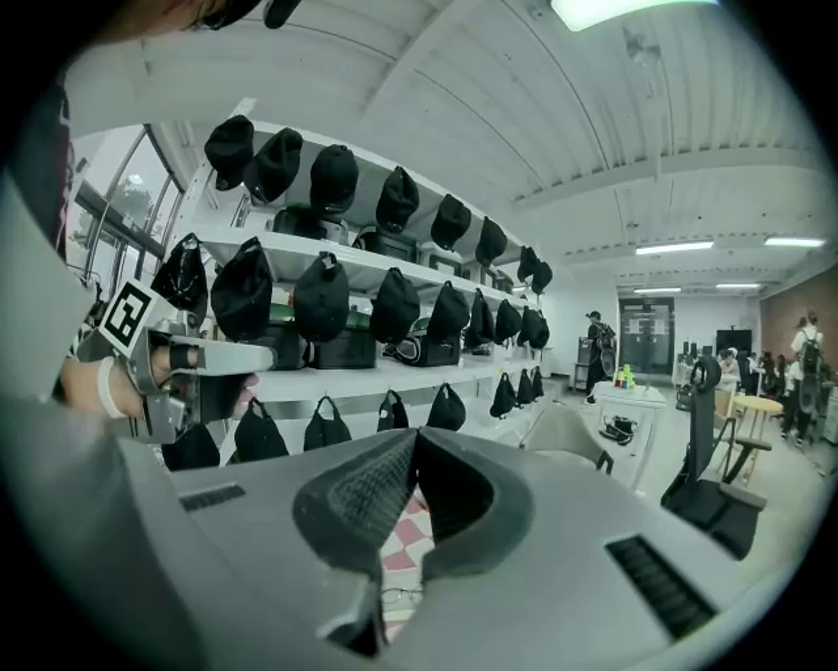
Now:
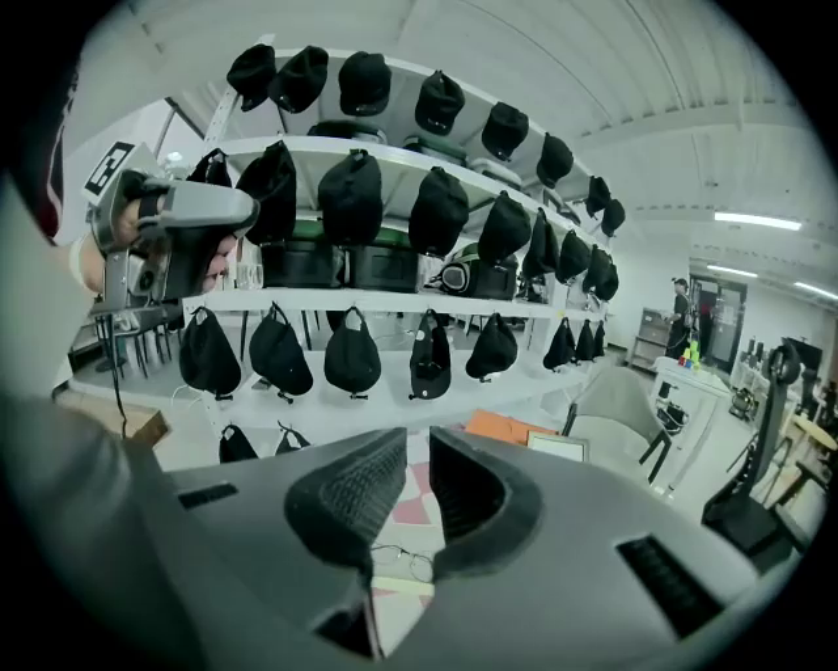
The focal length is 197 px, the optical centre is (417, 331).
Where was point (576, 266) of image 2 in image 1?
[510, 332]
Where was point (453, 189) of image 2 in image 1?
[408, 294]
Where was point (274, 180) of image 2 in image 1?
[251, 282]
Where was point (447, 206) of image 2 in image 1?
[402, 311]
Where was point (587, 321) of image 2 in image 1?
[524, 371]
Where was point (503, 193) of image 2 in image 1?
[447, 283]
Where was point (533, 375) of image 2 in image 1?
[484, 423]
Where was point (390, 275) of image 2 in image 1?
[351, 354]
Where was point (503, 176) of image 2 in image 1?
[447, 257]
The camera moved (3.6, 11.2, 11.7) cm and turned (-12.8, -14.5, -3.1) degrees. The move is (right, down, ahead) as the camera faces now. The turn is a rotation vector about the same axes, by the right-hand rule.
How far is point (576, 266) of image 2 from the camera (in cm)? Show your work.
Match in image 1: (510, 332)
Lens distortion: too large to triangulate
Depth by eye ≈ 69.2 cm
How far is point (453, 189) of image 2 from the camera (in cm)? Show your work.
Match in image 1: (408, 294)
Lens distortion: too large to triangulate
Depth by eye ≈ 40.9 cm
